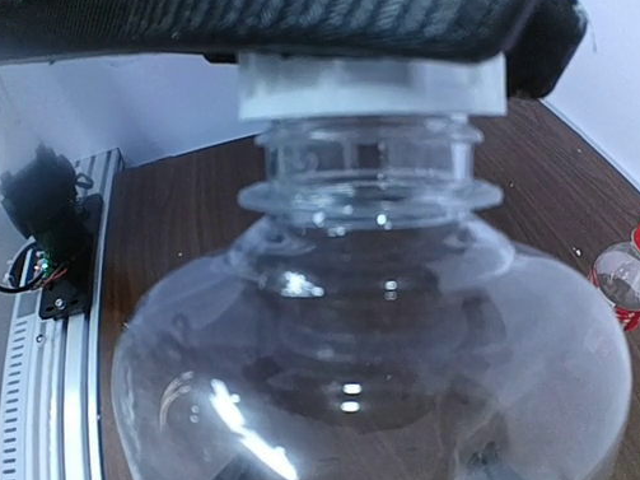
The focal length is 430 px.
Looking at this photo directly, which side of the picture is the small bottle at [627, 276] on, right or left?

right

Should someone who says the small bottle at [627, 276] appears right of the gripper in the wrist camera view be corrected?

no

